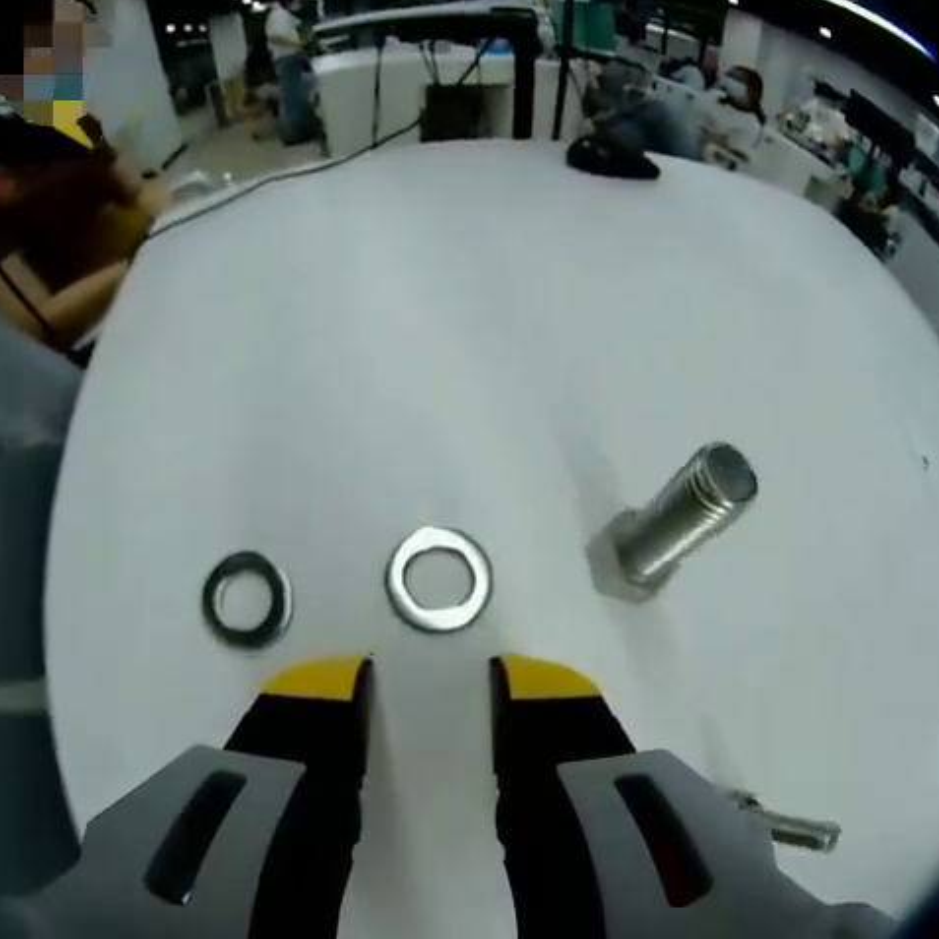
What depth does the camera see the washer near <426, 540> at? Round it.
14cm

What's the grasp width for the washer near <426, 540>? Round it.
4cm

